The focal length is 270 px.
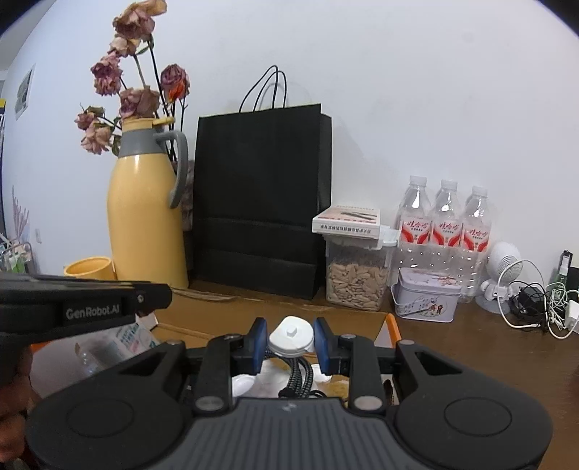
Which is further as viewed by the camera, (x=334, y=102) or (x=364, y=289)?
(x=334, y=102)

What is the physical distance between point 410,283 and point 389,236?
80mm

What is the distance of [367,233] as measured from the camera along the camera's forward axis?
0.366 metres

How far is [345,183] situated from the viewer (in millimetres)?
510

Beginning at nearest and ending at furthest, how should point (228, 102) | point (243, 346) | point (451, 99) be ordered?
1. point (243, 346)
2. point (451, 99)
3. point (228, 102)

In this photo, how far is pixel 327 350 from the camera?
10.2 cm

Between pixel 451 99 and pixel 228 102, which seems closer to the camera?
pixel 451 99

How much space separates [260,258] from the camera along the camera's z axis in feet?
1.575

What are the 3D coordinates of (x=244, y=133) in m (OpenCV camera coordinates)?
(-0.081, -0.226, 0.435)

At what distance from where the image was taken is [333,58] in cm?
43.0

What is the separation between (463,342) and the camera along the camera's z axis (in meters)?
0.330

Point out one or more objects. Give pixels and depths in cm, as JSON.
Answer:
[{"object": "round white plastic cap", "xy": [292, 334], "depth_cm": 13.6}]

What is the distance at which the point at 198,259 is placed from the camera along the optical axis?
0.529m

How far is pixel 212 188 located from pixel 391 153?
35.1 centimetres

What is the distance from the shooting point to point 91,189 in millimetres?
763

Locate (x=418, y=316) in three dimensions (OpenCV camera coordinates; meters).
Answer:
(0.208, 0.091, 0.396)

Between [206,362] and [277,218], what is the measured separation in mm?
389
